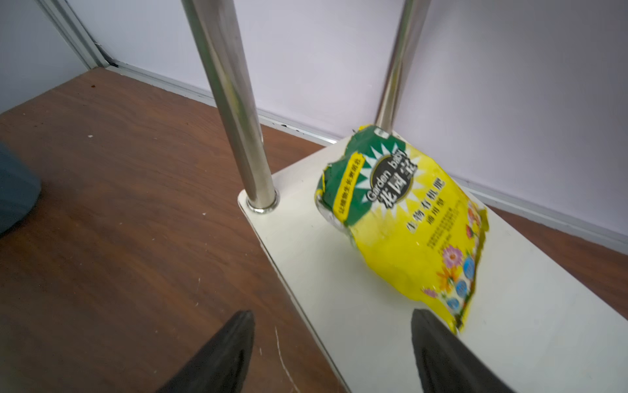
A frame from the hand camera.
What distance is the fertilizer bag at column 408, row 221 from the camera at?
~6 inches
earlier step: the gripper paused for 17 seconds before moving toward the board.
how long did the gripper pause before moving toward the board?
17 seconds
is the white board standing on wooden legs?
no, the posts i can see on it are shiny metal.
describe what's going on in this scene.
a yellow and green packet with flowers printed on it is lying on a flat white board with shiny metal posts. the board sits over a brown wood-look surface, with a pale wall behind it. two dark gripper fingers poke in at the bottom, and part of a dark rounded object shows at the left edge.
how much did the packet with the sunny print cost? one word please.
unknown
